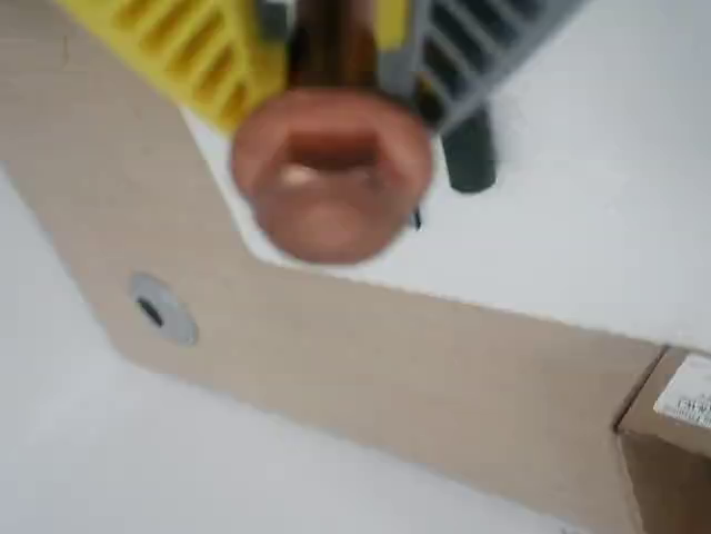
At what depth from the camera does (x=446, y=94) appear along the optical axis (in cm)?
7.8

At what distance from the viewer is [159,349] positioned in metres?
0.309

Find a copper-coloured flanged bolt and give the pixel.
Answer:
(331, 172)

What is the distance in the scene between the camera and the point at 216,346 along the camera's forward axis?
285mm

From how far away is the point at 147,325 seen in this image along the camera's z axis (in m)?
0.299
